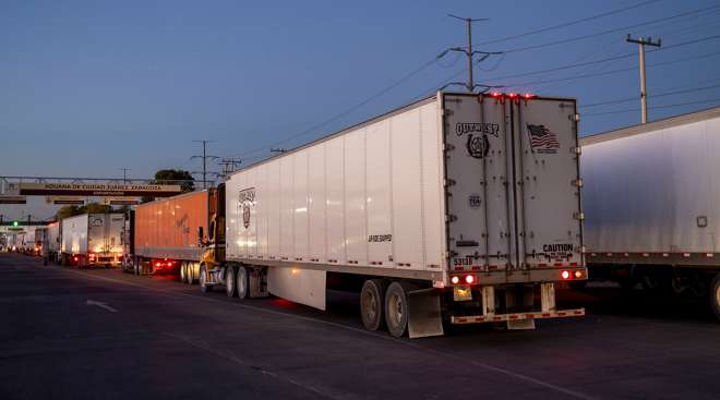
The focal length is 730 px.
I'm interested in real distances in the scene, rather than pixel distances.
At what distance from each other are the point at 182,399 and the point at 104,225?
43553 millimetres

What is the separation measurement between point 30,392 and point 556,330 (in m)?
9.19

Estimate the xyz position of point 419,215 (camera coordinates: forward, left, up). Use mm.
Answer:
(12062, -984, -253)

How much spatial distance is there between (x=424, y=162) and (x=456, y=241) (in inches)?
56.3

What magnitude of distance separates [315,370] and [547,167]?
17.5 ft

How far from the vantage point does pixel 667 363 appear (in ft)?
32.6

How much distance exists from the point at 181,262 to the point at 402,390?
2532 centimetres

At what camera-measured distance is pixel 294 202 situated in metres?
17.7

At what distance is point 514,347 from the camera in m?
11.7

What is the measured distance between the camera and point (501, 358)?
10672 mm

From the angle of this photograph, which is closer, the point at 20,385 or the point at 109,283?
the point at 20,385

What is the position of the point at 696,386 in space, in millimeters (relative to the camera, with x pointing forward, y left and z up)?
(8406, -3883, -2152)

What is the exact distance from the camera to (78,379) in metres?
9.20

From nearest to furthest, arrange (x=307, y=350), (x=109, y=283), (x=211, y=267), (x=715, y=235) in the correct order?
1. (x=307, y=350)
2. (x=715, y=235)
3. (x=211, y=267)
4. (x=109, y=283)

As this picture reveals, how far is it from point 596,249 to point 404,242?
6.50 metres

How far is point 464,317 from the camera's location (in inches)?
457

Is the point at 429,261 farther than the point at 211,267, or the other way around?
the point at 211,267

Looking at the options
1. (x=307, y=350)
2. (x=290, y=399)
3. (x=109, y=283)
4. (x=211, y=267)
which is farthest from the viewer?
(x=109, y=283)

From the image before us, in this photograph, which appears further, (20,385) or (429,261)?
(429,261)

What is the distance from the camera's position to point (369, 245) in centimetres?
1377

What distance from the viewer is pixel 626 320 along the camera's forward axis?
1508 cm

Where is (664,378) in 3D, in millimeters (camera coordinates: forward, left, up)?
(8867, -3711, -2178)

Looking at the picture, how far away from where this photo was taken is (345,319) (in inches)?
641
